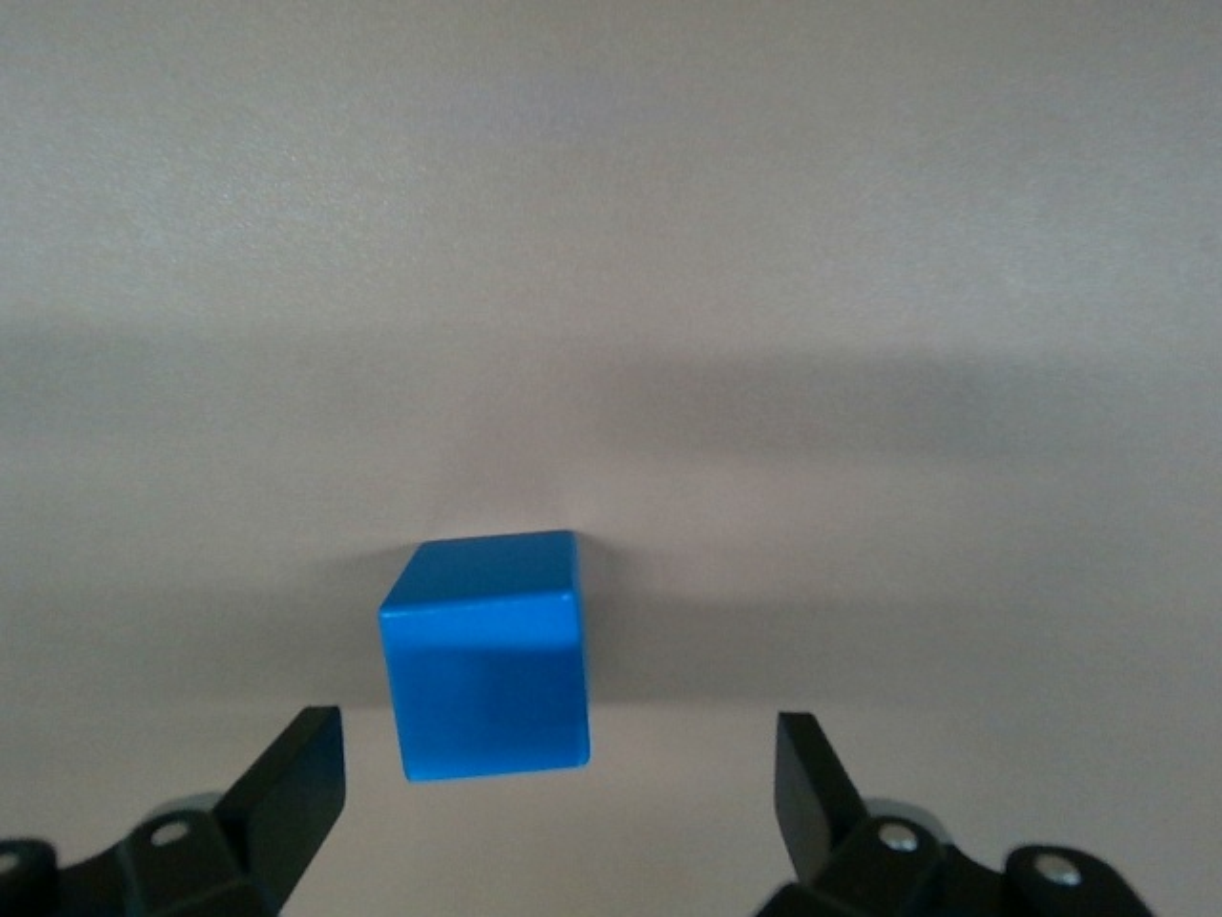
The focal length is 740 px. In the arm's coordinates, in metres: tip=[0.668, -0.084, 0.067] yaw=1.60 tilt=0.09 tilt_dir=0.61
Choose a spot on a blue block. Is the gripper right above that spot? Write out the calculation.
Blue block: pixel (482, 612)
Going straight down, the gripper lands at: (567, 685)
Error right in the image ≈ -0.020 m
Error up in the image ≈ 0.021 m
Image right, in the arm's axes = (cos(yaw), sin(yaw)) = (cos(1.60), sin(1.60)) = (-0.029, 1.000)
Image up, in the arm's axes = (-sin(yaw), cos(yaw)) = (-1.000, -0.029)
Move = error right · image right + error up · image up = -0.020 · (-0.029, 1.000) + 0.021 · (-1.000, -0.029) = (-0.020, -0.021) m
Goal = tip + move = (0.668, -0.084) + (-0.020, -0.021) = (0.648, -0.105) m
Distance to move = √((-0.020)² + (-0.021)²) = 0.029 m
Lined up (within 0.02 m)? 0.029 ≥ 0.02, so no
